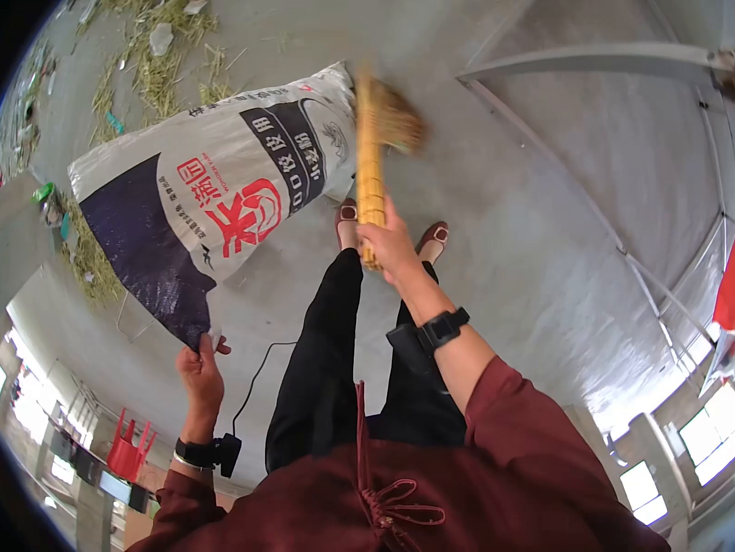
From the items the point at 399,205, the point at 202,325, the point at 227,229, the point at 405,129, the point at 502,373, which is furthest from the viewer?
the point at 399,205

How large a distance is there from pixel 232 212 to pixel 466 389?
41.7 cm

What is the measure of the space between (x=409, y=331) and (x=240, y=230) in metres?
0.29

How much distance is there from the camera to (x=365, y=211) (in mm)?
425

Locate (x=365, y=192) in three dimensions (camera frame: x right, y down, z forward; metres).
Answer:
(-0.004, -0.134, 0.441)

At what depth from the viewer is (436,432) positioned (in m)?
0.44

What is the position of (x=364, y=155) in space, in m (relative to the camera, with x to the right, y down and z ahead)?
(-0.009, -0.220, 0.487)

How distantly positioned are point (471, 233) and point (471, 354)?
0.79 metres

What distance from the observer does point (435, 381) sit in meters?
0.37

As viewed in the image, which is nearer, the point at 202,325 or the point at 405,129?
the point at 202,325

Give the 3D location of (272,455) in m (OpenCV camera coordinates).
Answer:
(-0.178, 0.317, 0.409)

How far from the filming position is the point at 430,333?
344 millimetres

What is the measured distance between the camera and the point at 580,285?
3.868ft

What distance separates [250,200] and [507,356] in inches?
59.07

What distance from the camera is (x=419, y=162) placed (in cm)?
84.7

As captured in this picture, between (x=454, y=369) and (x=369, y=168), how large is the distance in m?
0.35

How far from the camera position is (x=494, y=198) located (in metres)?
0.93

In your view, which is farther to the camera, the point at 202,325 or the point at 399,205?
the point at 399,205

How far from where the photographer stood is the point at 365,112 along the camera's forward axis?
58.1cm

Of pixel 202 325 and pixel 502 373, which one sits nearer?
pixel 502 373

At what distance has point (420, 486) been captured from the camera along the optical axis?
18.2 centimetres

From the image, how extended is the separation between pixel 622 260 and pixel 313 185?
1578 millimetres

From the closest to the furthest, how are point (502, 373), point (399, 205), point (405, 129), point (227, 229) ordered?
point (502, 373) → point (227, 229) → point (405, 129) → point (399, 205)
